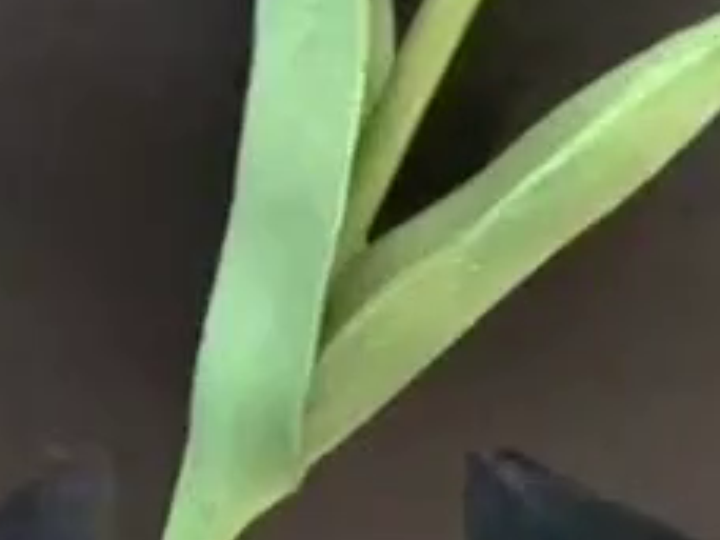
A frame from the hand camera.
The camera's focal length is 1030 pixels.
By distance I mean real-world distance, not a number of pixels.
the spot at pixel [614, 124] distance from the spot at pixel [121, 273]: 2.2 inches
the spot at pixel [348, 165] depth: 3.6 inches
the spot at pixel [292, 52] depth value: 3.5 inches
